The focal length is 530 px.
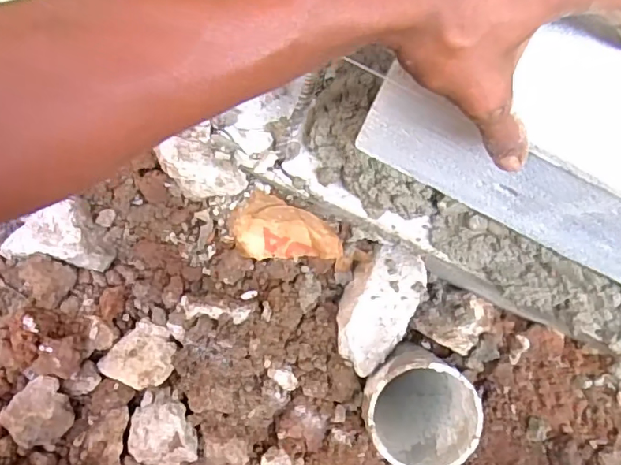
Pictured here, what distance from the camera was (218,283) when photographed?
59.2 centimetres

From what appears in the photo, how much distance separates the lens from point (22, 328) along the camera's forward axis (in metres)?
0.537

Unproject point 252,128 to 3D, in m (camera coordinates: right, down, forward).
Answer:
(-0.060, -0.107, 0.546)

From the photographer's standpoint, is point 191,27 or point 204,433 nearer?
point 191,27

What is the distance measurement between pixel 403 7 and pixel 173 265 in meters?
0.428

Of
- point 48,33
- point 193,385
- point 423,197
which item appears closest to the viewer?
point 48,33

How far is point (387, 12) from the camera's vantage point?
228mm

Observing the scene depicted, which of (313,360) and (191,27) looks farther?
(313,360)

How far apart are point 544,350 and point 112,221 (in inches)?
19.99

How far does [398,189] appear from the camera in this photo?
512 millimetres

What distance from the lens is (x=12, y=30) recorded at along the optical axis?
175 millimetres

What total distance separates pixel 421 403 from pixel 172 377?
1.107 feet

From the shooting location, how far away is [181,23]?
197mm

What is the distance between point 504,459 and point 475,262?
0.237 meters

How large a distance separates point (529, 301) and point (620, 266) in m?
0.095

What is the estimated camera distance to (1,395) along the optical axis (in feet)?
1.790

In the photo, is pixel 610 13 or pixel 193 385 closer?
pixel 610 13

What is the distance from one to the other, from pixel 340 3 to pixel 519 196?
25.3 centimetres

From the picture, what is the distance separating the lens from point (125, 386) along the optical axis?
566mm

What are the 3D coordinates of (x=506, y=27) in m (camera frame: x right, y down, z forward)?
(0.091, -0.095, 0.253)

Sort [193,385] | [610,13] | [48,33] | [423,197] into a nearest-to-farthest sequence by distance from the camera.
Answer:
[48,33]
[610,13]
[423,197]
[193,385]

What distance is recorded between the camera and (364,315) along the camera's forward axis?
571 millimetres

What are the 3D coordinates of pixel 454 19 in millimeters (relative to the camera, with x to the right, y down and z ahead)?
(65, -97, 246)
